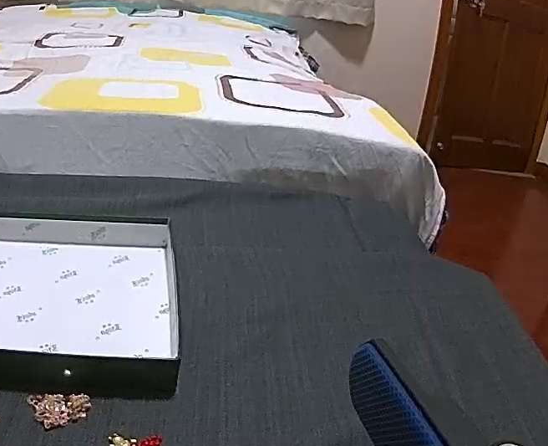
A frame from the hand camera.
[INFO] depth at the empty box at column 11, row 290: 44 centimeters
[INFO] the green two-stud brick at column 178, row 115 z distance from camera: no green two-stud brick in view
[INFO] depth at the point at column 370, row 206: 77 centimeters
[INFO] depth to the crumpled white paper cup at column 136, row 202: no crumpled white paper cup in this image
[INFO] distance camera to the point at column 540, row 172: 267 centimeters
